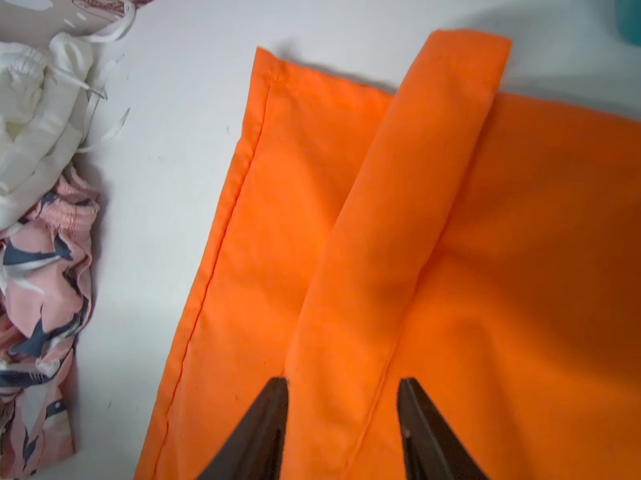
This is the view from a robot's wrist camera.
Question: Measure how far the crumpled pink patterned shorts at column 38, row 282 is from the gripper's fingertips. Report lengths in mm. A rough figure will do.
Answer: 330 mm

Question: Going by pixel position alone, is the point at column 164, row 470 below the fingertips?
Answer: yes

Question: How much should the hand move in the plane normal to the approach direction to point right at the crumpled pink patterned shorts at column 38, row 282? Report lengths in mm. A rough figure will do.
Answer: left 289 mm; down 62 mm

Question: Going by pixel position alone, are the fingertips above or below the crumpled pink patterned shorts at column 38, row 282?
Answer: below

